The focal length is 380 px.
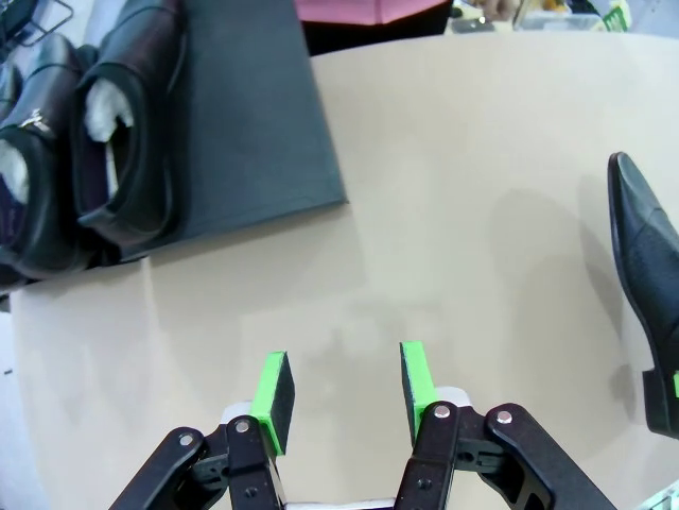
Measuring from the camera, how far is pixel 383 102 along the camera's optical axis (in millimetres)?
391

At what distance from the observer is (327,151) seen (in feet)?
1.01

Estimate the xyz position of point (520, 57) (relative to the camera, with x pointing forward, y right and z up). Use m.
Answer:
(0.390, 0.218, 0.248)

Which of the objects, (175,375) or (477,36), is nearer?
(175,375)

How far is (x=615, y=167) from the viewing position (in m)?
0.27

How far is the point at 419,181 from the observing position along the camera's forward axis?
37.0 centimetres

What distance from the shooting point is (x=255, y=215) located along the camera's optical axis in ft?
1.02

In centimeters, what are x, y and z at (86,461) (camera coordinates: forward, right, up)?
(34.0, -30.2, -23.7)

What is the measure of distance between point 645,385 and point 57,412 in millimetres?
652

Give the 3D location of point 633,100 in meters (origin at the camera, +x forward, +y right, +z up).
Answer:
(0.368, 0.383, 0.210)

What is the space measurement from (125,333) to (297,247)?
0.693 feet

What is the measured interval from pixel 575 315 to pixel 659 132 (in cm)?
28.8

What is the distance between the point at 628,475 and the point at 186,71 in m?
0.61

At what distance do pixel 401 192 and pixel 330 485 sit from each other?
0.29 m

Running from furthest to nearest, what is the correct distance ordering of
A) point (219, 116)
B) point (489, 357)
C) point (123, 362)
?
point (123, 362), point (489, 357), point (219, 116)

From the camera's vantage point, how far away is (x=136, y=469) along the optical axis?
1.101ft

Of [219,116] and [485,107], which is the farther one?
[485,107]

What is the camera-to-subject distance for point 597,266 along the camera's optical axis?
1.107ft

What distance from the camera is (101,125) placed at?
25.7 centimetres

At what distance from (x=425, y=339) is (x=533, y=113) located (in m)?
0.28

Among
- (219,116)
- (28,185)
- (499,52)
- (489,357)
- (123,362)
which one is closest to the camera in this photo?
(28,185)

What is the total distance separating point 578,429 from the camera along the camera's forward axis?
30.7 cm

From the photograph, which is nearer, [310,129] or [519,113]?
[310,129]
